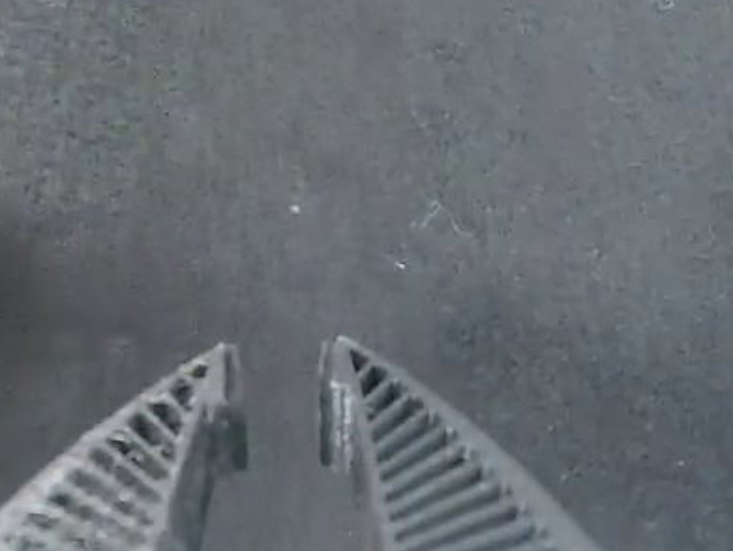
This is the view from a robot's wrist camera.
* **depth to pixel (62, 276):** 19.2 centimeters
* **depth to pixel (51, 334):** 18.8 centimeters
* **depth to pixel (643, 92):** 20.8 centimeters
* **depth to pixel (462, 295):** 19.3 centimeters
* **depth to pixel (561, 193):** 20.0 centimeters
* **depth to pixel (563, 141):** 20.4 centimeters
